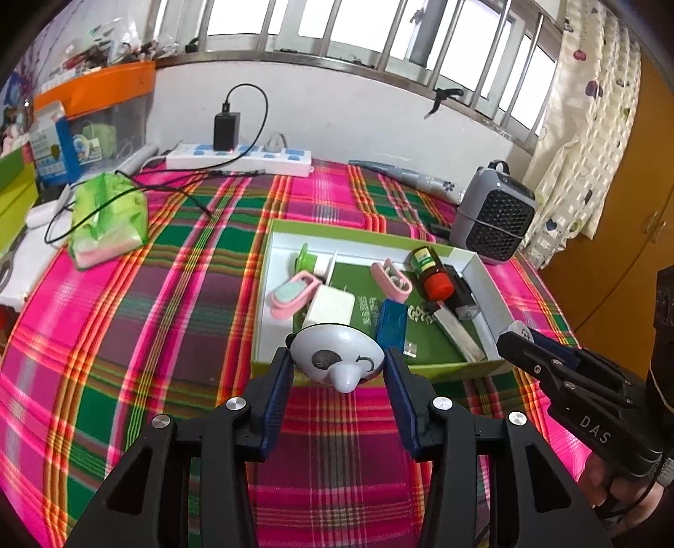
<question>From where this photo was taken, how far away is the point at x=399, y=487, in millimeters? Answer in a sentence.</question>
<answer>The camera is separated from the point at x=399, y=487 by 130 millimeters.</answer>
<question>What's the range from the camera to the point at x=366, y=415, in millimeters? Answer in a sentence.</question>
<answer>Looking through the camera, the point at x=366, y=415 is about 163 millimeters away.</answer>
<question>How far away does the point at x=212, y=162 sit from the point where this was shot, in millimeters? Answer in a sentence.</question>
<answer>Measured from the camera, the point at x=212, y=162 is 351 millimeters away.</answer>
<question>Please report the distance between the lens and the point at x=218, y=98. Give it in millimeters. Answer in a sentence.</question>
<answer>In camera coordinates, the point at x=218, y=98 has a depth of 423 millimeters.</answer>
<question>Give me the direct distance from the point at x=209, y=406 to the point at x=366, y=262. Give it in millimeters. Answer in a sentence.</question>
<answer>The actual distance between the point at x=209, y=406 and the point at x=366, y=262 is close to 203 millimeters.</answer>
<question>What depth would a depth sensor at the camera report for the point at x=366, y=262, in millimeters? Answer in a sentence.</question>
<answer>In this image, the depth of the point at x=366, y=262 is roughly 273 millimeters.</answer>
